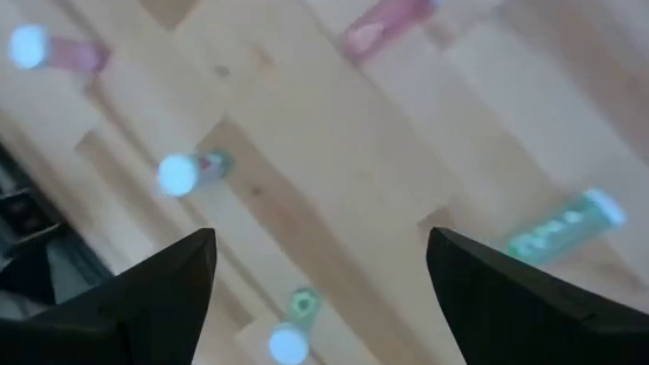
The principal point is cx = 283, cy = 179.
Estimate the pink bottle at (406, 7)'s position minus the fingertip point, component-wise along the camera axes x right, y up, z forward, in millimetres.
(65, 129, 131)
